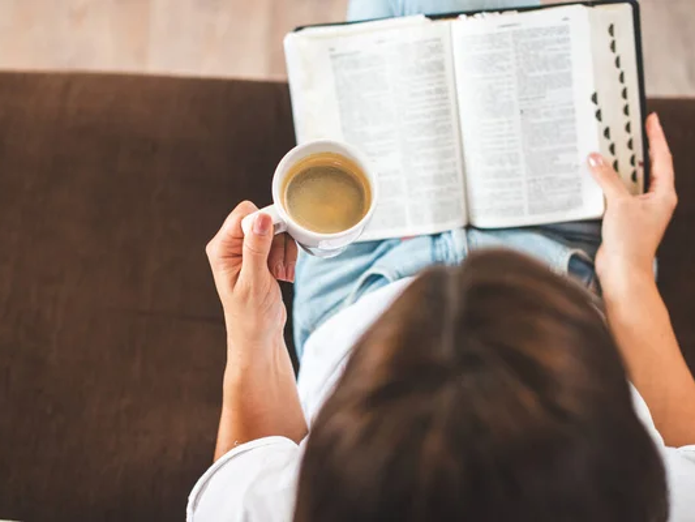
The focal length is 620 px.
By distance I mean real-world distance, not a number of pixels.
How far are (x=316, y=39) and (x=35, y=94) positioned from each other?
423mm

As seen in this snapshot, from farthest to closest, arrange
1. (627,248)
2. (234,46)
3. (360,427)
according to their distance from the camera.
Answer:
(234,46), (627,248), (360,427)

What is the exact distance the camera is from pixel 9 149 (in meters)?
0.88

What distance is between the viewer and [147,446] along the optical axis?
0.81m

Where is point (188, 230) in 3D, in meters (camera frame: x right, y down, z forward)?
(-0.22, -0.04, 0.88)

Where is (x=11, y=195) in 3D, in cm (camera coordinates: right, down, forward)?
(-48, -9, 87)

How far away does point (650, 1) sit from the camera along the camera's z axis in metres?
1.30

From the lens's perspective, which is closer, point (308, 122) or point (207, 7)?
point (308, 122)

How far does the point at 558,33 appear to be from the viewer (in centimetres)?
80

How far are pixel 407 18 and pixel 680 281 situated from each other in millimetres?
518

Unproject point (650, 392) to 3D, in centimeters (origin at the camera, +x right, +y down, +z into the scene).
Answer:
(34, 15, 71)

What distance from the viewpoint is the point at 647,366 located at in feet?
2.37

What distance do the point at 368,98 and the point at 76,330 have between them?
502 mm

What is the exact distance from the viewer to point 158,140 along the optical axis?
2.94 ft

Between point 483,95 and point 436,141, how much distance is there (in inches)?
3.3

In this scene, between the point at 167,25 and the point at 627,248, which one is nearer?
the point at 627,248

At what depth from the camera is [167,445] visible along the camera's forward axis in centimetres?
81

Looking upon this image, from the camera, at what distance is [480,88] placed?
0.81 meters

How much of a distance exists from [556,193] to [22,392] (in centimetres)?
75

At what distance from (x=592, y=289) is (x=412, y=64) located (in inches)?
14.6

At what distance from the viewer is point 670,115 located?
0.91 metres

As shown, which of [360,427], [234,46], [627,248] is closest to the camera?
[360,427]

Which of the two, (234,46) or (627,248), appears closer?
(627,248)
